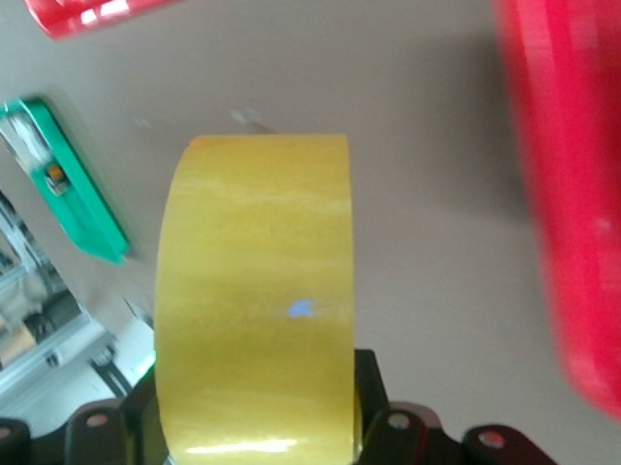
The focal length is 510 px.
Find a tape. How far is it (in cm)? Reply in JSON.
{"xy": [255, 263], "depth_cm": 12.5}
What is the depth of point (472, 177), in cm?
32.9
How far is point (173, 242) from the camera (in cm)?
13.0
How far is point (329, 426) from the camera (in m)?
0.122
